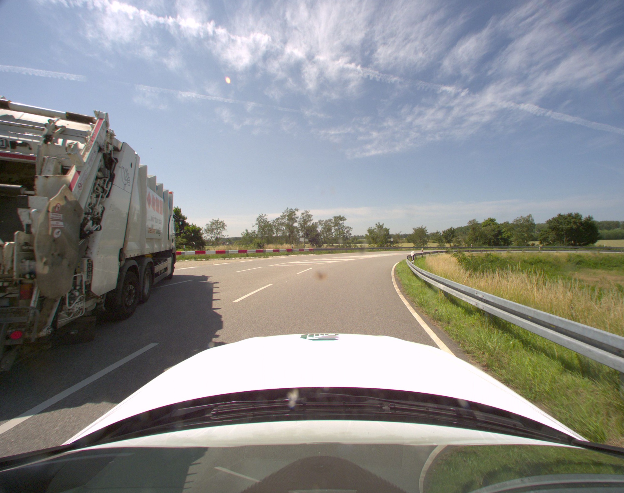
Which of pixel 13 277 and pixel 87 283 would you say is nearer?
pixel 13 277

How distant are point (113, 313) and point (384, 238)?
55131 mm

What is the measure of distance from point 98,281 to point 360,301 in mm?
5435

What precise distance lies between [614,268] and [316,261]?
57.6 metres

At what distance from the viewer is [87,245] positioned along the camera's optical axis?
3.24 meters

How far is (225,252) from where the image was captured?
23.7m

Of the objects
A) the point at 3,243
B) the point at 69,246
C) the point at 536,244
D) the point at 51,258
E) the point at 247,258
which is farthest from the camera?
the point at 536,244

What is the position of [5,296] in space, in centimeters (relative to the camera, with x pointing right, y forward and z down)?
(-320, 241, 52)

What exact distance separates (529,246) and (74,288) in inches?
3171

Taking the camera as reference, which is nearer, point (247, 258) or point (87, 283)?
point (87, 283)

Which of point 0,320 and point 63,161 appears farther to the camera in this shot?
point 63,161

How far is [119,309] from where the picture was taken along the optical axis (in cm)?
433

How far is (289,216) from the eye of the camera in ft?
127

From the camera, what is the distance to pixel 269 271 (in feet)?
43.9

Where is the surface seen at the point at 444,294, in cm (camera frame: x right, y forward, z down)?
(331, 602, 125)

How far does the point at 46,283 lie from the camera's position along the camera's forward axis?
8.47 feet

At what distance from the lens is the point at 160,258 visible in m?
8.66

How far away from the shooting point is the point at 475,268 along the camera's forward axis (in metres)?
14.7

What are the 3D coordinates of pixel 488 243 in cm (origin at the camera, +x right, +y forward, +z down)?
(4778, 6487, -54)

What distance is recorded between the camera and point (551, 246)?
2323 inches

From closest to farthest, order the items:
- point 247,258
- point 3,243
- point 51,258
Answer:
1. point 3,243
2. point 51,258
3. point 247,258

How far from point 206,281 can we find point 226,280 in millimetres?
745

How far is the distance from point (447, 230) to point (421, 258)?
132 ft
